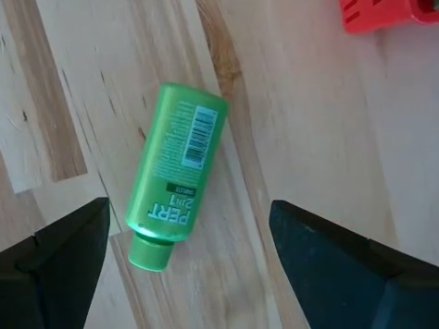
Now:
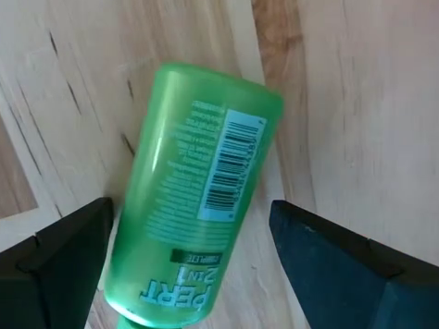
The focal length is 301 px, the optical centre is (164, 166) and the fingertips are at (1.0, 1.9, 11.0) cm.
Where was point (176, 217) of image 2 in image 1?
[169, 163]
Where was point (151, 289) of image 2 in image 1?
[154, 208]
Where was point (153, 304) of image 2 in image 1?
[155, 219]
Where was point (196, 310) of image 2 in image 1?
[182, 227]
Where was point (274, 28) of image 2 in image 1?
[224, 68]
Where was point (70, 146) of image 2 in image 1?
[109, 135]
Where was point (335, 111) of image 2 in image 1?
[267, 114]
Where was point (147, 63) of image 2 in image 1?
[153, 87]
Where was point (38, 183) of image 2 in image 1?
[89, 157]
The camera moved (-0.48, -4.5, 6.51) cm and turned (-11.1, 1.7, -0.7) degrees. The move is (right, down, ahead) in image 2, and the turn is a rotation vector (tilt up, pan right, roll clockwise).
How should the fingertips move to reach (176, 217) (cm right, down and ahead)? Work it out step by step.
Same point in image 1: (169, 163)
Lens distortion: small
Corrected for the turn = (169, 163) rotated by (11.1, -1.7, 0.7) degrees = (160, 104)
Shift in y = 104 − 217 = -113 px
Pixels from centre = 104 − 166 = -62 px
Depth = (focal length × move down − pixels from centre × move ahead) ÷ shift = (301 × (-4.5) − (-62) × 6.51) ÷ (-113) = (-1354.5 − (-403.62)) ÷ (-113) = -950.88 ÷ (-113) = 8.4 cm
Right of the camera = (x − centre x) × depth ÷ focal length = (176 − 164) × 8.4 ÷ 301 = 0.3 cm
Down from the camera = (y − centre y) × depth ÷ focal length = (217 − 166) × 8.4 ÷ 301 = 1.4 cm
From the fingertips = (right, down, depth) − fingertips = (0.3, 1.4, 8.4) − (1.0, 1.9, 11.0) = (-0.7, -0.5, -2.6) cm
Between the fingers? maybe
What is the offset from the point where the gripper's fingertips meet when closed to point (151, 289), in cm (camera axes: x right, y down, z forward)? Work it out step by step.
Same point in image 1: (154, 208)
Lens distortion: small
Corrected for the turn = (154, 208) rotated by (11.1, -1.7, 0.7) degrees = (145, 149)
Shift in y = 149 − 289 = -140 px
Pixels from centre = 149 − 166 = -17 px
Depth = (focal length × move down − pixels from centre × move ahead) ÷ shift = (301 × (-4.5) − (-17) × 6.51) ÷ (-140) = (-1354.5 − (-110.67)) ÷ (-140) = -1243.83 ÷ (-140) = 8.9 cm
Right of the camera = (x − centre x) × depth ÷ focal length = (151 − 164) × 8.9 ÷ 301 = -0.4 cm
Down from the camera = (y − centre y) × depth ÷ focal length = (289 − 166) × 8.9 ÷ 301 = 3.6 cm
From the fingertips = (right, down, depth) − fingertips = (-0.4, 3.6, 8.9) − (1.0, 1.9, 11.0) = (-1.4, 1.7, -2.1) cm
Between the fingers? maybe
